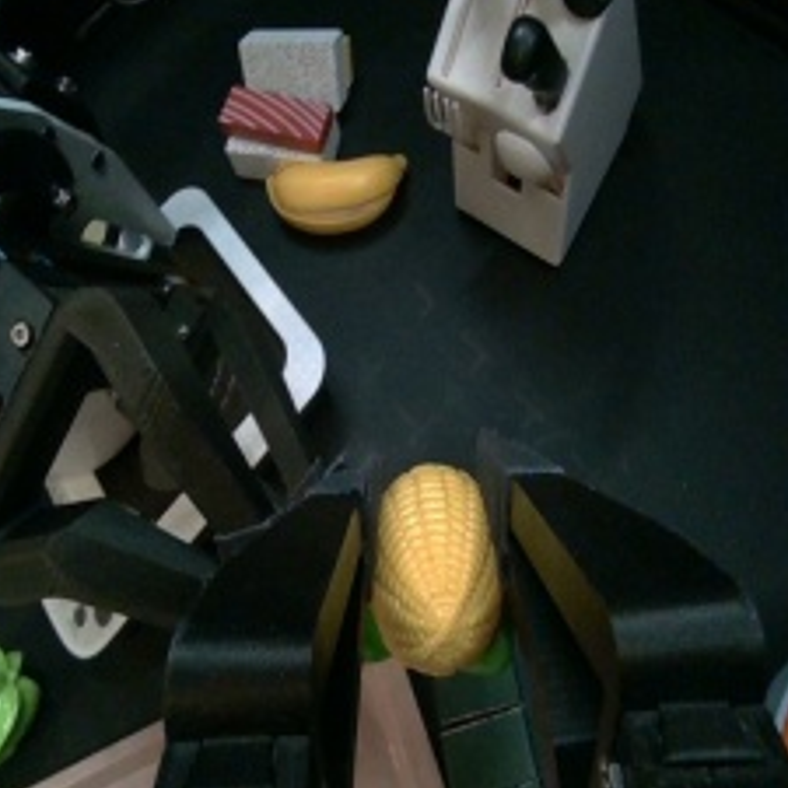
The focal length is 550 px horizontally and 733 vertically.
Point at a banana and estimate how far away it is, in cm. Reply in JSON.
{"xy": [323, 194], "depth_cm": 33.5}
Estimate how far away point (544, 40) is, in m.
0.190
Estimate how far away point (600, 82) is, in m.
0.247
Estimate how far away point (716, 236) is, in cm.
31.1
